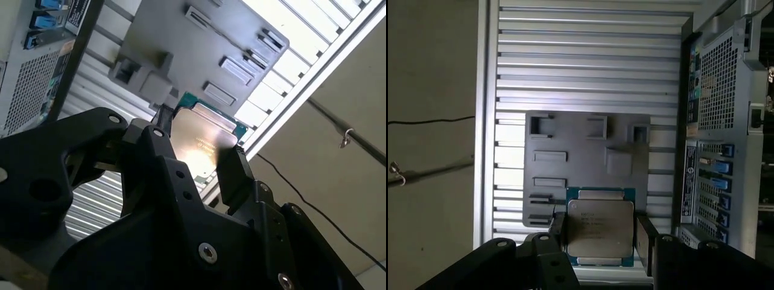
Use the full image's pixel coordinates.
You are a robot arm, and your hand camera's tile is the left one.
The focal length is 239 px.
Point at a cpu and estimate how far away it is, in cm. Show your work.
Pixel: (199, 133)
Edge pixels: (173, 117), (217, 153)
Size in the image = sqrt((217 - 173)**2 + (153 - 117)**2) = 57 px
True size ~ 3.4 cm
Depth = focal length * true size / size in the image = 239 * 3.4 / 57 = 14.3 cm
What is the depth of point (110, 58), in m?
0.379
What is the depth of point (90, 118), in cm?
9.6
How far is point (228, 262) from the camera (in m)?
0.068
